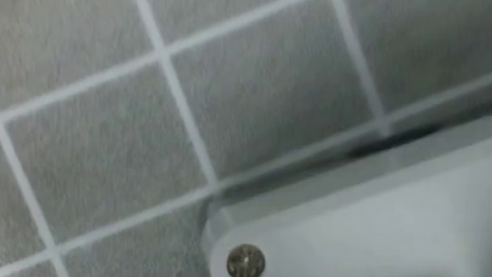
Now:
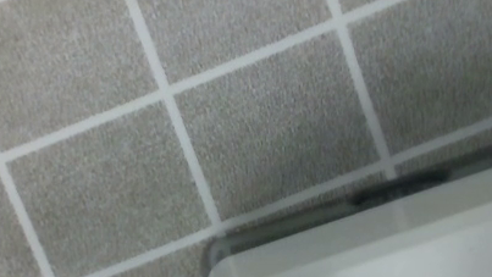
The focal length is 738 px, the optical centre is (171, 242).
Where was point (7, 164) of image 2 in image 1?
[5, 124]
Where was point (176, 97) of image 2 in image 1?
[172, 57]
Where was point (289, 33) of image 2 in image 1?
out of view
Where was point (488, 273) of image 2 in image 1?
[479, 210]
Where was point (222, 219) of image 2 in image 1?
[219, 178]
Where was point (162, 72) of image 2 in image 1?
[158, 33]
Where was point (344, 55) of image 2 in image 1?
[338, 15]
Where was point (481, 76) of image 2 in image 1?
[472, 36]
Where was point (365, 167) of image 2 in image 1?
[360, 126]
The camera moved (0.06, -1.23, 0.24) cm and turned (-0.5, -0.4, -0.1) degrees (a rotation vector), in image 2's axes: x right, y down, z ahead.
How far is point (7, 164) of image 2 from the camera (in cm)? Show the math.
In image 1: (5, 124)
Lens distortion: small
Corrected for the turn = (5, 124) rotated by (0.5, 0.4, 0.1) degrees = (10, 117)
Disparity in y = 117 - 164 = -47 px
Pixels from centre = 117 - 242 = -125 px
Depth = (focal length * move down - pixels from centre * move ahead) / disparity = (738 * (-1.23) - (-125) * 0.24) / (-47) = (-907.74 - (-30)) / (-47) = -877.74 / (-47) = 18.7 cm
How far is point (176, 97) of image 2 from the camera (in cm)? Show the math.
In image 1: (172, 57)
Lens distortion: small
Corrected for the turn = (172, 57) rotated by (0.5, 0.4, 0.1) degrees = (177, 50)
Disparity in y = 50 - 97 = -47 px
Pixels from centre = 50 - 242 = -192 px
Depth = (focal length * move down - pixels from centre * move ahead) / disparity = (738 * (-1.23) - (-192) * 0.24) / (-47) = (-907.74 - (-46.08)) / (-47) = -861.66 / (-47) = 18.3 cm
